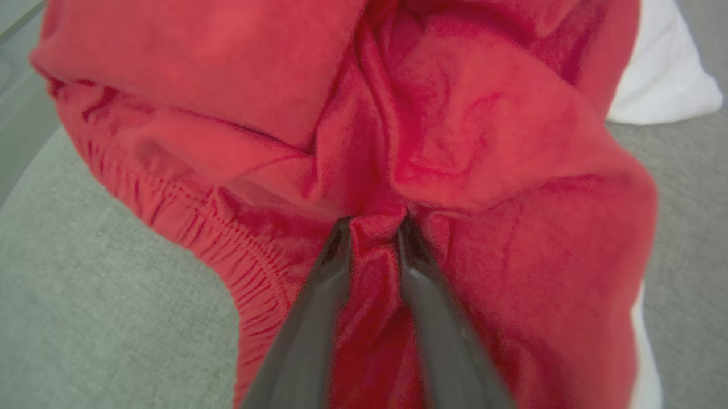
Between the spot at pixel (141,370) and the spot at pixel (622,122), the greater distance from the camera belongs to the spot at pixel (622,122).
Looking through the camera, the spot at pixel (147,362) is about 0.096 m away.
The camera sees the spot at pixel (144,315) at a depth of 0.101 m.
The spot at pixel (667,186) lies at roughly 0.109 m from the camera.
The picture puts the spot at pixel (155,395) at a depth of 0.090 m.
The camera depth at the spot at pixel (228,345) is 0.099 m.
